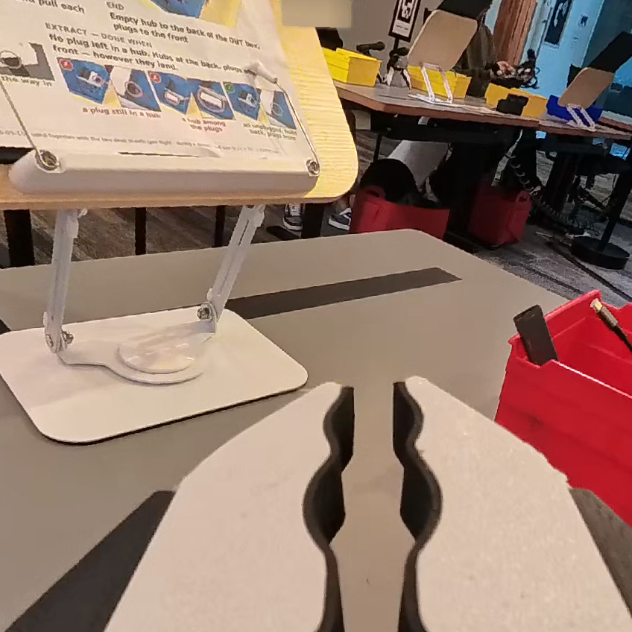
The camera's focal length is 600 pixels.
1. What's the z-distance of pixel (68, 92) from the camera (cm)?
approx. 41.0 cm
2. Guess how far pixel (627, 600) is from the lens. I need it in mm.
approx. 66 mm
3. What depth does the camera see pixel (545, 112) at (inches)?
approx. 138.9 in
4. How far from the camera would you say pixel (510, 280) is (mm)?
approx. 906 mm
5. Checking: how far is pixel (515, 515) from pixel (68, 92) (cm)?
approx. 40.2 cm
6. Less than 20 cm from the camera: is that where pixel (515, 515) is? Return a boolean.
true
